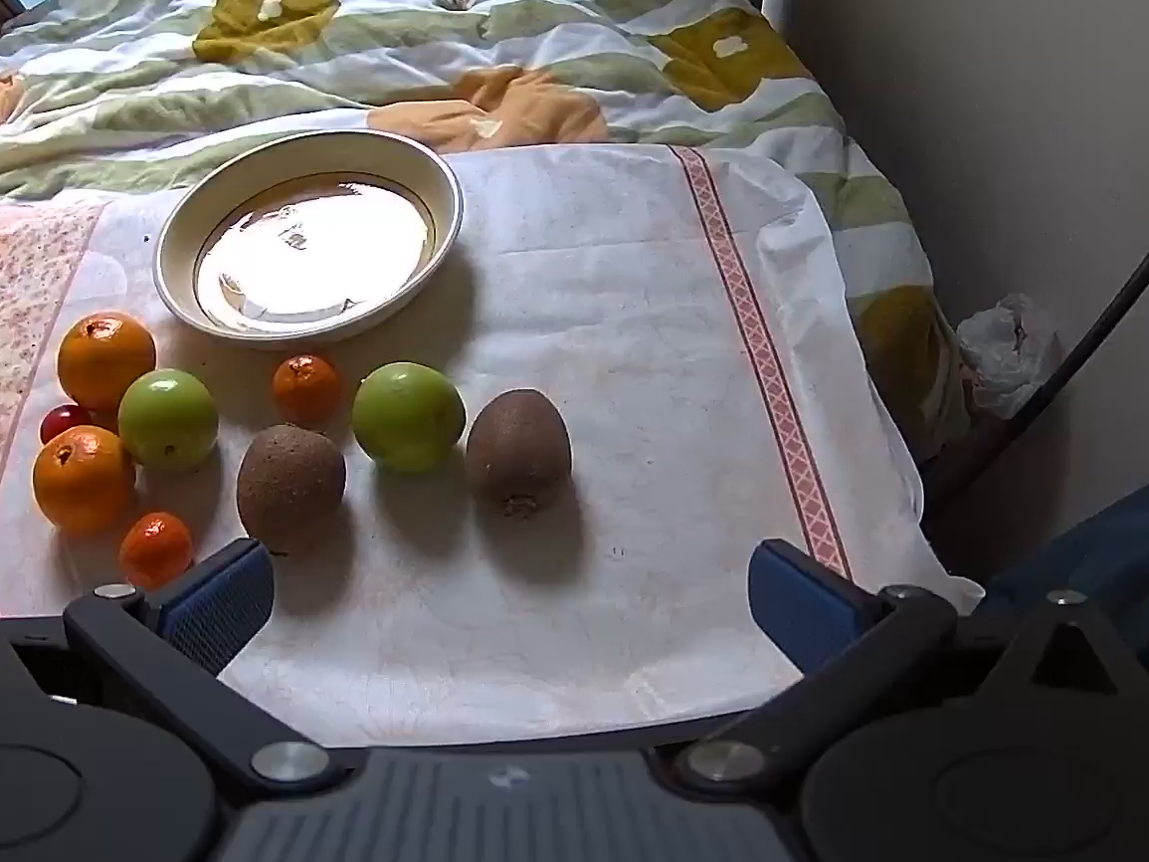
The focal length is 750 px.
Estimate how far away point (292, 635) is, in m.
0.321
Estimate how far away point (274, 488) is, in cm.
32.8
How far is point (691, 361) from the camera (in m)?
0.413
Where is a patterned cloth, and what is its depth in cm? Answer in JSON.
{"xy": [580, 25], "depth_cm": 94.5}
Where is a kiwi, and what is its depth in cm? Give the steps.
Location: (519, 447)
Endpoints: (465, 452), (571, 452)
Size in pixels = 571 - 465 = 106 px
True size ≈ 5.0 cm
Distance from the camera = focal length · true size / size in pixels = 750 · 5.0 / 106 = 35.4 cm
